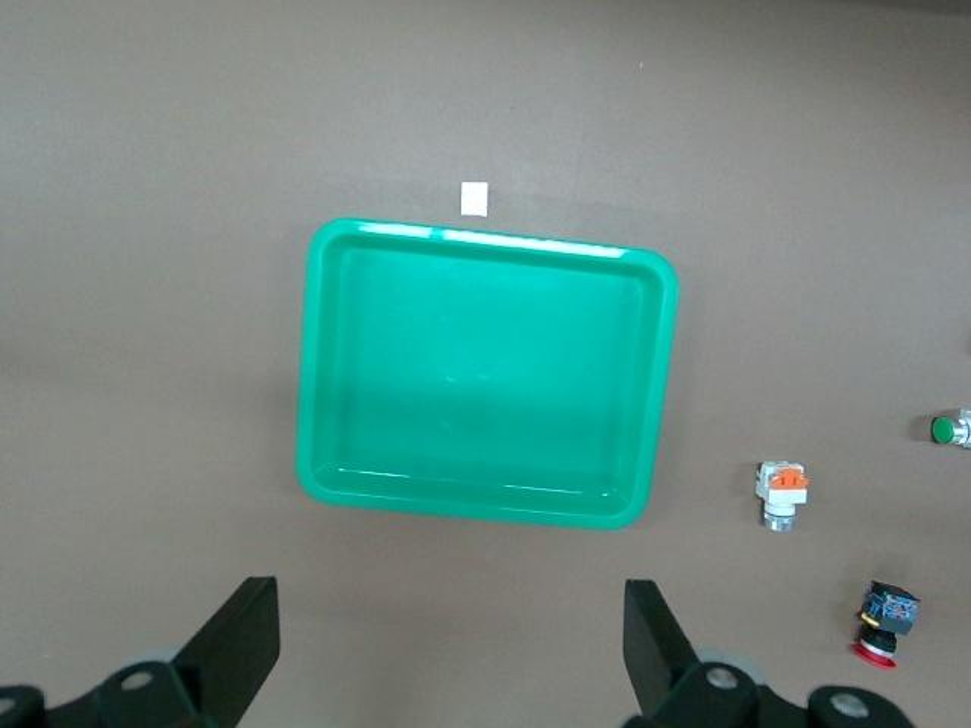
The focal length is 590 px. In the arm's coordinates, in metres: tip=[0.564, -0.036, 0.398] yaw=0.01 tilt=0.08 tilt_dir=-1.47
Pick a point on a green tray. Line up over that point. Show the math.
Green tray: pixel (483, 372)
Going straight down, the gripper lands at: (476, 363)
Gap right in the image ~ 0.007 m
Gap up in the image ~ -0.009 m
Image right, in the arm's axes = (cos(yaw), sin(yaw)) = (cos(0.01), sin(0.01)) = (1.000, 0.010)
Image up, in the arm's axes = (-sin(yaw), cos(yaw)) = (-0.010, 1.000)
Move = gap right * image right + gap up * image up = 0.007 * (1.000, 0.010) + (-0.009) * (-0.010, 1.000) = (0.007, -0.009) m
New position = tip + move = (0.564, -0.036) + (0.007, -0.009) = (0.571, -0.045) m
Length of the move = sqrt(0.007**2 + (-0.009)**2) = 0.011 m
Already lined up (within 0.02 m)? 0.011 < 0.02, so yes
